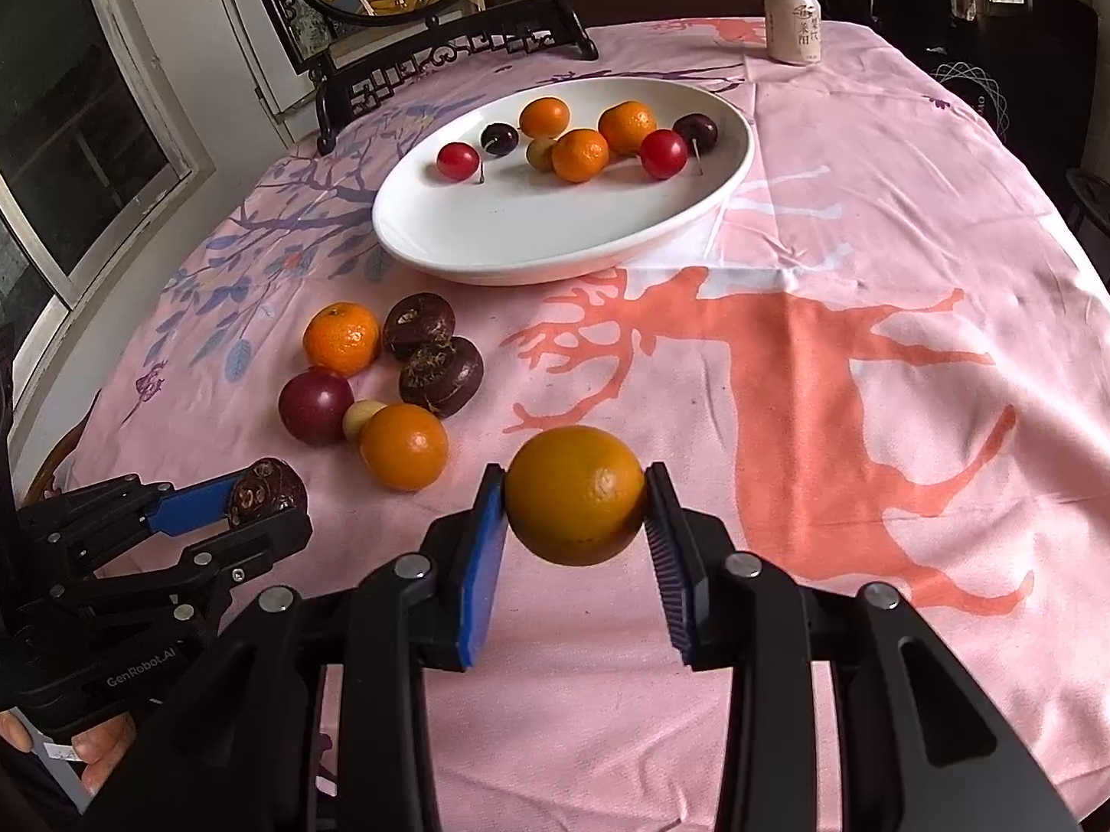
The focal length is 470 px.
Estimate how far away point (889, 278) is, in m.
0.20
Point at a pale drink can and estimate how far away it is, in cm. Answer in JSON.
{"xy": [794, 25], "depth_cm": 37.1}
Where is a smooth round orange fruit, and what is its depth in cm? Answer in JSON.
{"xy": [575, 494], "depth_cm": 10.6}
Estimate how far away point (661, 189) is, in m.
0.28
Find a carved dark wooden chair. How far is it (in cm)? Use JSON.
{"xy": [448, 58], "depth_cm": 53.6}
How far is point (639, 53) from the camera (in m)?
0.49
